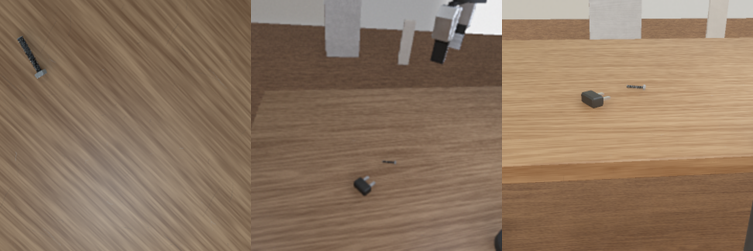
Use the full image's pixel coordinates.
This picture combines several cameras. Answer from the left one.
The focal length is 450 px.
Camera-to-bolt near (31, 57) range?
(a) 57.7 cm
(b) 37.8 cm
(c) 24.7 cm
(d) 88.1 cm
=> (b)
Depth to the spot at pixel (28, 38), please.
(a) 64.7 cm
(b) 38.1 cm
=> (b)
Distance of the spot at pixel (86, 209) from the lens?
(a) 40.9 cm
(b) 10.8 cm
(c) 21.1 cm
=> (a)
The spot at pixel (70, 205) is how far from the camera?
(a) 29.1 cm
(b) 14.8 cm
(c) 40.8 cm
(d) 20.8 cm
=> (c)
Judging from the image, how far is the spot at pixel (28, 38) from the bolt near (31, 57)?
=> 1.8 cm
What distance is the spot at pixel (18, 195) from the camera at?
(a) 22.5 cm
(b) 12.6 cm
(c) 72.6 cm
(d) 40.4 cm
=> (d)
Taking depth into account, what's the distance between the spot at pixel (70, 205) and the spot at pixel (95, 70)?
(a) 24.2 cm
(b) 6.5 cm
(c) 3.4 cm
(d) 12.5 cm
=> (d)
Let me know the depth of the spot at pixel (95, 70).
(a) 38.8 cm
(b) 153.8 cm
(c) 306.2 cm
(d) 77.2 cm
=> (a)
